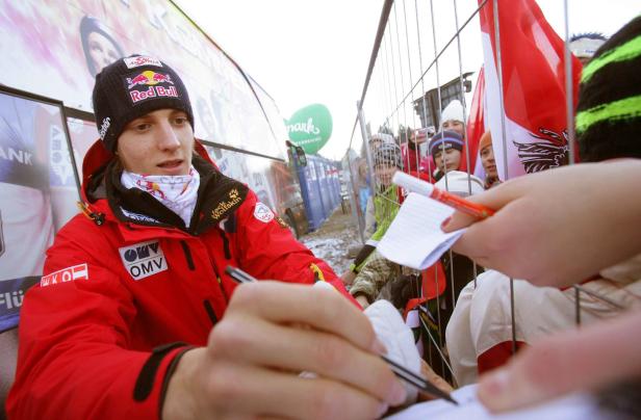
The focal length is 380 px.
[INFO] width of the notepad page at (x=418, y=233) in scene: 9.2 centimeters
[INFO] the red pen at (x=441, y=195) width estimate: 1.2 centimeters
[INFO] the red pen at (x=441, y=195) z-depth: 40.8 centimeters
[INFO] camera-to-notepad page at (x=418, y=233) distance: 46.0 centimeters
